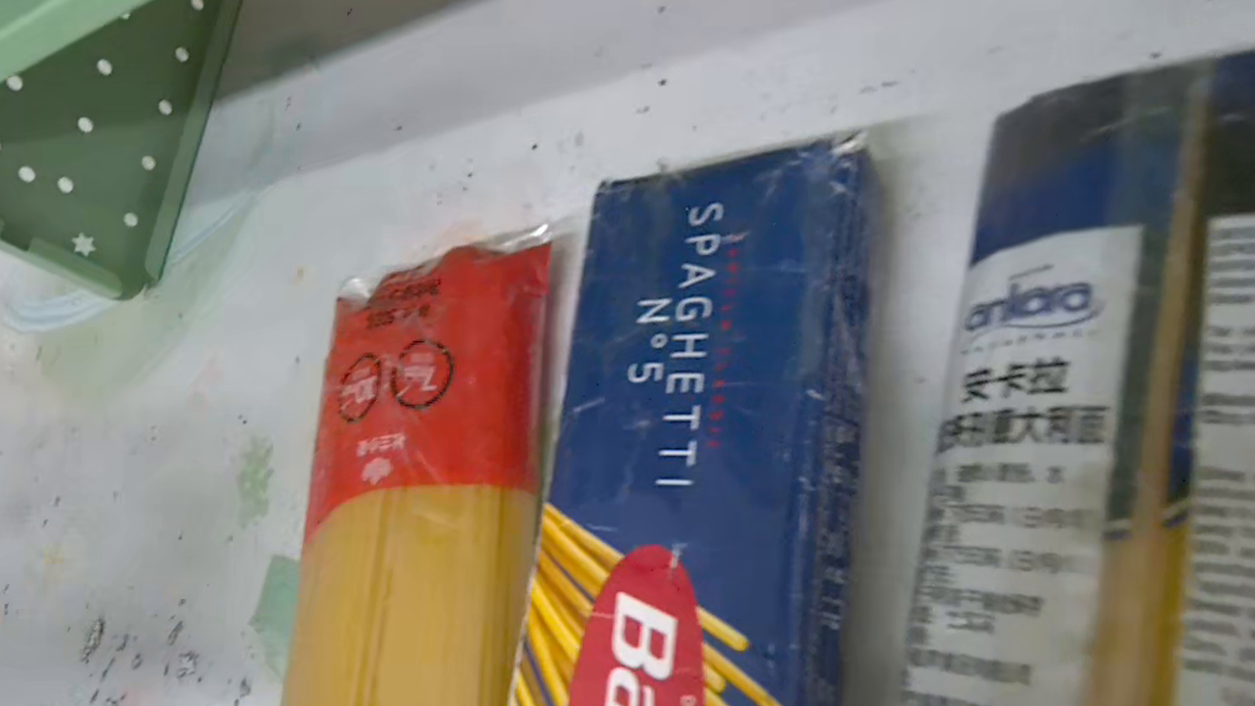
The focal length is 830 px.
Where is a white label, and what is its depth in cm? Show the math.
Location: (1005, 598)
Edges: (904, 674), (1075, 703)
Apparent size = sqrt((1075 - 904)^2 + (703 - 674)^2) = 173 px
Physical size ≈ 3.0 cm
Distance from the camera = focal length * physical size / apparent size = 830 * 3.0 / 173 = 14.4 cm
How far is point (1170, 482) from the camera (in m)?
0.138
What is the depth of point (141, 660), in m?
0.325
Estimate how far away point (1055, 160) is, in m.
0.170
